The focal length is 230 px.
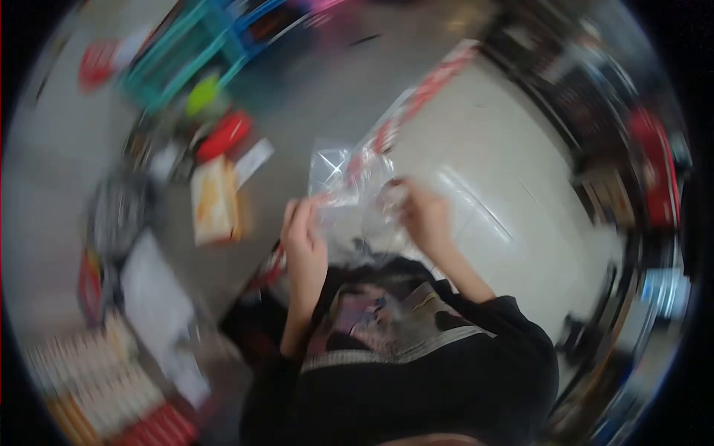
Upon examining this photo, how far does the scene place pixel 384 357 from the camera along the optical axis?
0.685 ft

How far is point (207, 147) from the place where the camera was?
19.62 inches

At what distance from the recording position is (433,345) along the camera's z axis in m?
0.20

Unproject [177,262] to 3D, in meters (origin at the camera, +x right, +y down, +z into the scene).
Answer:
(-0.485, 0.105, 0.510)

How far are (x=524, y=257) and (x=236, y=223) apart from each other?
1529 millimetres

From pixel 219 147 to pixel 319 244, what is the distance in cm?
45.6

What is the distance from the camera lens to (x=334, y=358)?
8.24 inches

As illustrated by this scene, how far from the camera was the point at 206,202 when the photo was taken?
460 millimetres

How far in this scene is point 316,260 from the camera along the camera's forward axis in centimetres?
27.7

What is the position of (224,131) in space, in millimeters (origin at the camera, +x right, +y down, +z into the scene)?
(-323, -243, 498)

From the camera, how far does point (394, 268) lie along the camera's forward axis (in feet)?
1.51

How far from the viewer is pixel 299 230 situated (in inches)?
10.68

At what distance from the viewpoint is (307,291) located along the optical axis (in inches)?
11.00

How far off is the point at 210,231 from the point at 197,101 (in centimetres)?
36.4

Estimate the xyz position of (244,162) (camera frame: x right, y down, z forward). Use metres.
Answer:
(-0.265, -0.159, 0.530)
